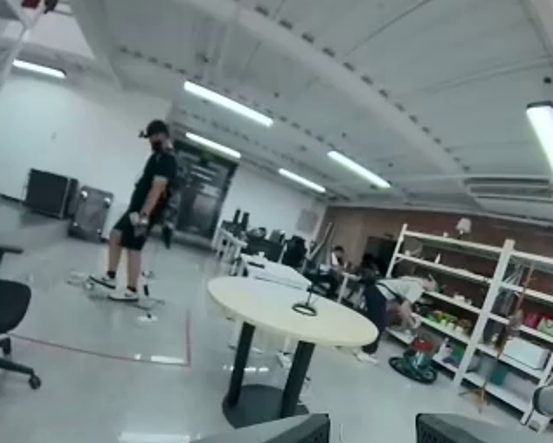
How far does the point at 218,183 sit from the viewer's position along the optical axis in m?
6.59

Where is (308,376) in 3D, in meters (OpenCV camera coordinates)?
(0.206, 1.298, 1.978)

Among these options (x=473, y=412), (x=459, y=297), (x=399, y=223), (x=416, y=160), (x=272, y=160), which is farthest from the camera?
(x=272, y=160)

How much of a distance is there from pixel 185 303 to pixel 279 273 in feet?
4.47

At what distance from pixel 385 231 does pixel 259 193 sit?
121.08 inches

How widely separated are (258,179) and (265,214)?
2.730ft

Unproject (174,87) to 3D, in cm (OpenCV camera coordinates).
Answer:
(-179.3, -227.5, 460.2)

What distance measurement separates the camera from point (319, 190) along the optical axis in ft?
21.88

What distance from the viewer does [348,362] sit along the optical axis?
2451mm

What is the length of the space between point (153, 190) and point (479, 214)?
14.859 ft

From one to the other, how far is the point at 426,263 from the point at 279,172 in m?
4.17

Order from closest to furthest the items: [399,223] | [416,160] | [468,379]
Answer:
[468,379] < [416,160] < [399,223]

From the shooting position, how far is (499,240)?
304.9cm

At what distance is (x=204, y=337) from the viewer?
232.2cm

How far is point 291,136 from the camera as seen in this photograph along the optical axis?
4.88 m

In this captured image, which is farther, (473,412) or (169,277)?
(169,277)

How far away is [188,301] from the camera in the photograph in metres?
3.23

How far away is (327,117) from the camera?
151.46 inches

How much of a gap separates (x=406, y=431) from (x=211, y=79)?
16.005 feet

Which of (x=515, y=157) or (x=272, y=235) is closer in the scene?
(x=515, y=157)

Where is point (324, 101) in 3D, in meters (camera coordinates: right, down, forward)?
(0.546, -1.596, 3.454)

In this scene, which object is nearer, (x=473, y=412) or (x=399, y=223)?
(x=473, y=412)

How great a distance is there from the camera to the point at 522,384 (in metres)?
1.82
